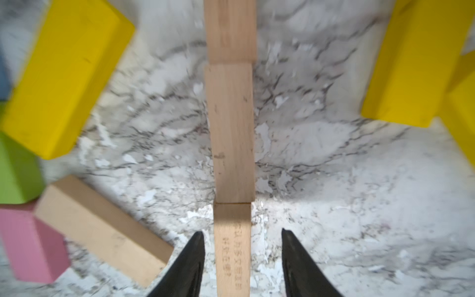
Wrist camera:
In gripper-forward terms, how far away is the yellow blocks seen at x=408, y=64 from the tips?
approximately 2.8 cm
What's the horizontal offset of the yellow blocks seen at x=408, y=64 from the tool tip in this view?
right: 8.3 cm
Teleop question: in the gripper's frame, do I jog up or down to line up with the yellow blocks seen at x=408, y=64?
up
